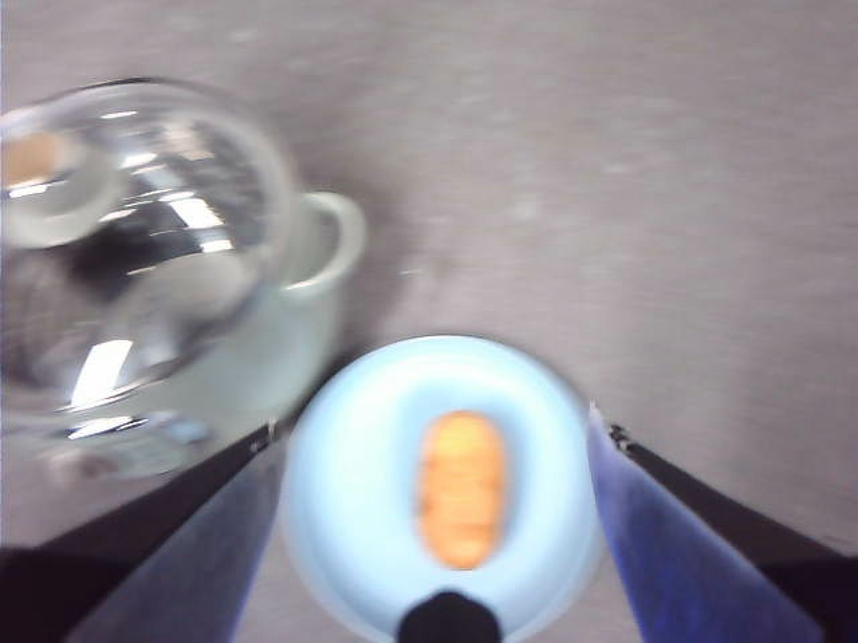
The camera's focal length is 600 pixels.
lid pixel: (122, 256)
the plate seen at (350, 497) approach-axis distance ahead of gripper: 217 millimeters
